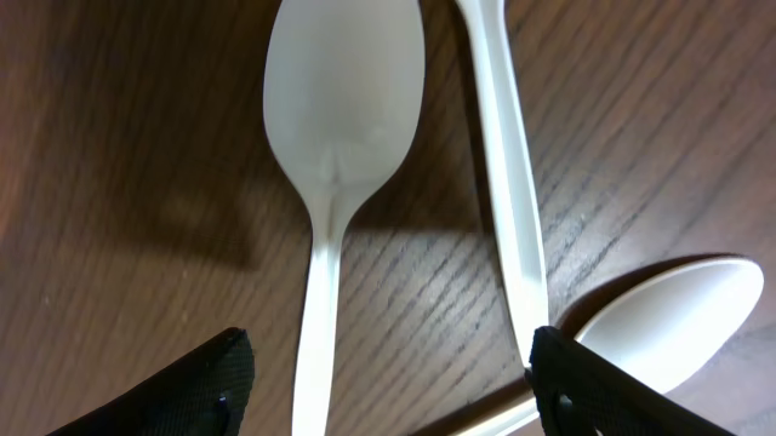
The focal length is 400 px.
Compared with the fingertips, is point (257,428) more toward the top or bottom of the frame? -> Bottom
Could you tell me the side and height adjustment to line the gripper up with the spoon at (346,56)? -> Left by 0.4 inches, then up by 2.6 inches
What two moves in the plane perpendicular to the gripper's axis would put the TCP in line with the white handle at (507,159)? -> Right by 1.2 inches, then up by 1.7 inches
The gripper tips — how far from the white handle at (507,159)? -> 2.3 inches
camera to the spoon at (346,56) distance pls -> 3.6 inches
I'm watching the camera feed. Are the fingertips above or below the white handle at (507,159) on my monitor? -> Below
